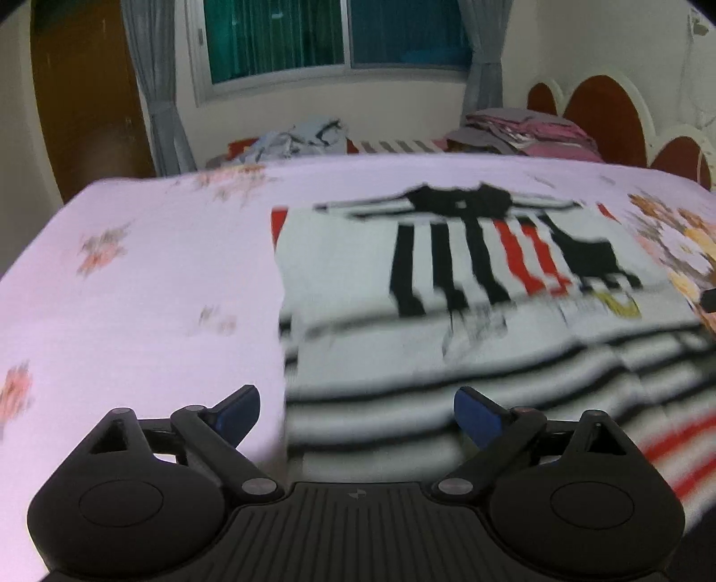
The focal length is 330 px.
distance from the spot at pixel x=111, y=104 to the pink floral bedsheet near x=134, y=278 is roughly 200 cm
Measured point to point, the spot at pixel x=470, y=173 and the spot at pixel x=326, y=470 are 52 cm apart.
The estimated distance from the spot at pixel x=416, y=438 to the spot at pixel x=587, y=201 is 53 cm.
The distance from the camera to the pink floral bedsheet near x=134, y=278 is 31 cm.
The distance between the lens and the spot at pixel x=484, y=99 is 166 cm.
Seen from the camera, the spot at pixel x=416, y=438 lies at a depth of 18 cm.
